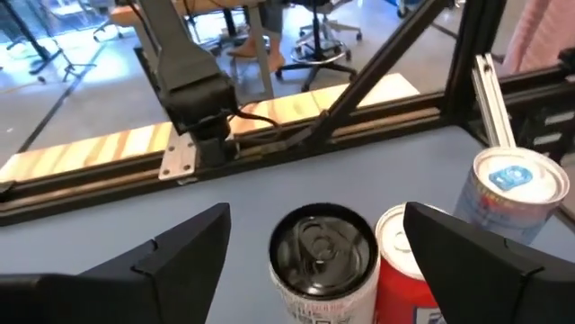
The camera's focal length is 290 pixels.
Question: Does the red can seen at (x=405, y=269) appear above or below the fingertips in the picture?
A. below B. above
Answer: A

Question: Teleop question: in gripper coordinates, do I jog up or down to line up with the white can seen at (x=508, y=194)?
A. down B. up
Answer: A

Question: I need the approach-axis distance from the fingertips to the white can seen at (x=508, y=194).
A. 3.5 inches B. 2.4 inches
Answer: B

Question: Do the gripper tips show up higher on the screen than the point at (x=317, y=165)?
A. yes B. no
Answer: B

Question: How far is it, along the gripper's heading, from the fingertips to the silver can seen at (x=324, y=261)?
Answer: 0.7 inches

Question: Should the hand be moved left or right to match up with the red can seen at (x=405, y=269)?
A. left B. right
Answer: B

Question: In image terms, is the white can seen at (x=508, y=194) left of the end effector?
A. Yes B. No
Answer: B

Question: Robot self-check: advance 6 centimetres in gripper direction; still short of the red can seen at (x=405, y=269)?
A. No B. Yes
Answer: A

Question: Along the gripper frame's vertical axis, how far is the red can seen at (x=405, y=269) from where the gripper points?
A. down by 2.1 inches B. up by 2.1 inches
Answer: A

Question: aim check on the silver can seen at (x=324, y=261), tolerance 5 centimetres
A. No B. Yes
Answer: B

